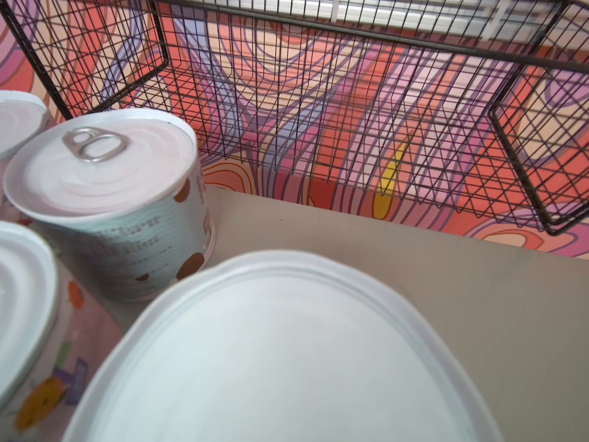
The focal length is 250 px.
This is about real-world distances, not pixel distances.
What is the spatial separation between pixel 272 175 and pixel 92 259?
1.121 feet

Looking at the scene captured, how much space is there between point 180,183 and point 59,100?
0.533ft

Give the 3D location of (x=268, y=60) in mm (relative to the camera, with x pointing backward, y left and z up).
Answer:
(-309, 34, 189)

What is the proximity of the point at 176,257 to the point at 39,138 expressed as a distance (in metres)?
0.081

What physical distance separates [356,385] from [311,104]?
0.329m

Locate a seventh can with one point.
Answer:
(281, 364)

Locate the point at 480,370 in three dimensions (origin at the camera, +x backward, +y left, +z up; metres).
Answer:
(-0.124, -0.087, -0.066)

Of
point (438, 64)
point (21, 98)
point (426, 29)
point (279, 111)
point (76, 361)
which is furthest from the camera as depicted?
point (279, 111)

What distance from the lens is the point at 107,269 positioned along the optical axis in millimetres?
105

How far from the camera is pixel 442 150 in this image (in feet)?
1.134

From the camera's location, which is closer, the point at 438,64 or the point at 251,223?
the point at 251,223

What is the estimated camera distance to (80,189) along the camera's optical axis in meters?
0.094

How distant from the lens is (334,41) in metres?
0.285

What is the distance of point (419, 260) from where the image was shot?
0.535 ft

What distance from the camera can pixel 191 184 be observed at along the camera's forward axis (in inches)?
4.30

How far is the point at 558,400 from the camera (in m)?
0.120

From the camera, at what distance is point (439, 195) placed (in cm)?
39.0

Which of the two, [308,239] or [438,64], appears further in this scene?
[438,64]
